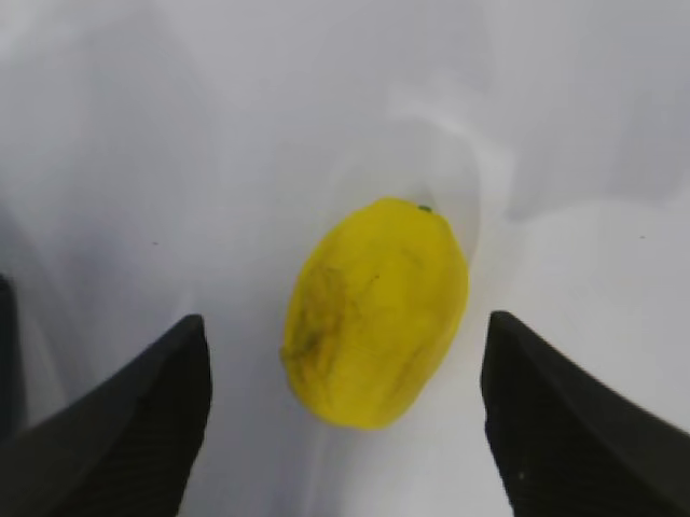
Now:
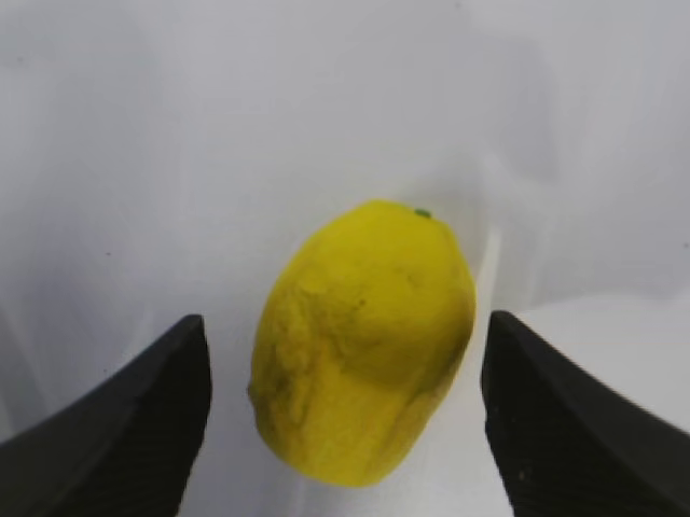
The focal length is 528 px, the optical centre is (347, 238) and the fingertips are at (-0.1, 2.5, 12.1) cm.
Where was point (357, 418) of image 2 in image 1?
[373, 368]
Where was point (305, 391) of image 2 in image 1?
[330, 347]
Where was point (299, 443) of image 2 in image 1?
[324, 389]
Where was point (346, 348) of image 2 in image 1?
[364, 313]
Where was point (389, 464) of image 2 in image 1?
[399, 408]
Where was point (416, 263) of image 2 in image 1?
[420, 247]
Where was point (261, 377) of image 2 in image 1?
[292, 339]
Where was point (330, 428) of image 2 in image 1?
[351, 376]
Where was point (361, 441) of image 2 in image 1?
[376, 387]
